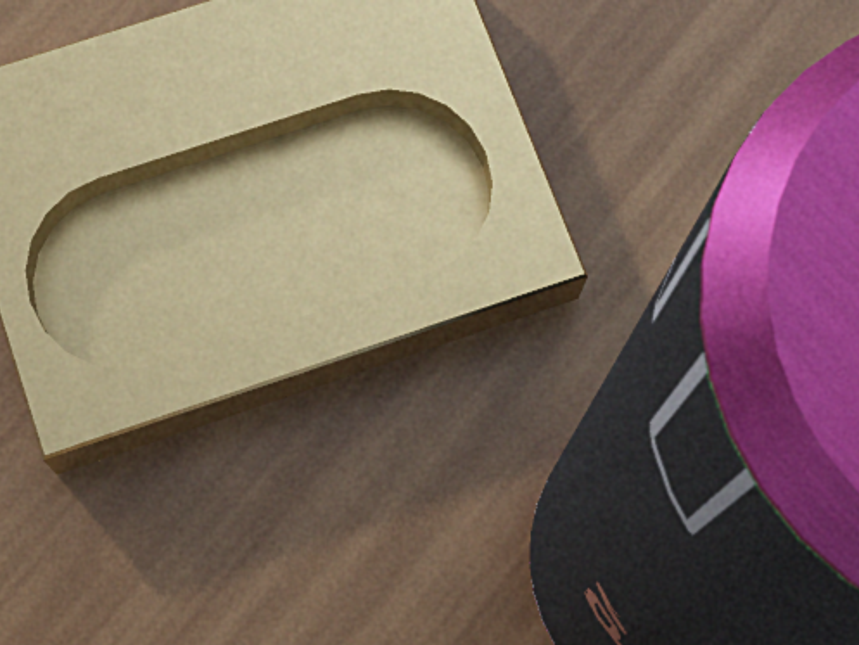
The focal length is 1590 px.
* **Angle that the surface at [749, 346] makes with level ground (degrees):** 45 degrees
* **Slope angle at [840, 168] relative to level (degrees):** 0 degrees
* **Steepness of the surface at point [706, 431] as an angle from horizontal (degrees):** 90 degrees
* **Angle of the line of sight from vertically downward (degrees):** 17 degrees
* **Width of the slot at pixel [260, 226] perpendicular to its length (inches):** 1.3 in
